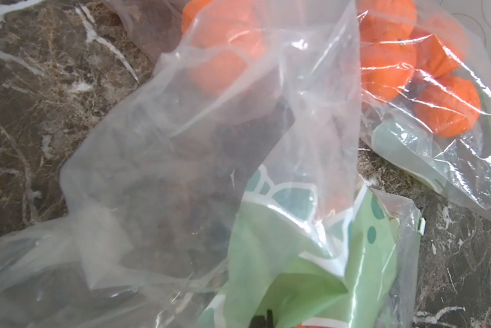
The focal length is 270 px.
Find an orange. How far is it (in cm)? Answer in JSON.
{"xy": [448, 106], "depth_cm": 26.2}
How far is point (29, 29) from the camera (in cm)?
19.5
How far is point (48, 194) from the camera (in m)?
0.174
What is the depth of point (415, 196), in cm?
31.4
